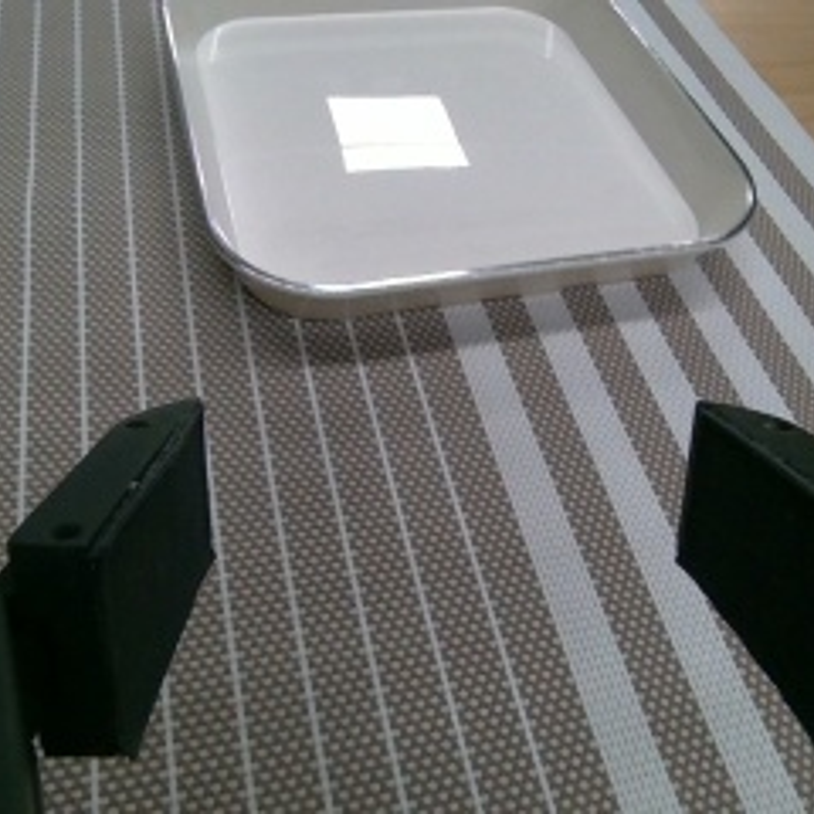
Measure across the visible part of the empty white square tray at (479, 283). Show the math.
Physical size ≈ 15.6 cm
Edges: (195, 159), (734, 159)
Apparent size = 734 − 195 = 539 px
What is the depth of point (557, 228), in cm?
21.1
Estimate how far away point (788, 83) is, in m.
0.269
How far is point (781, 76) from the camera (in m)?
0.272
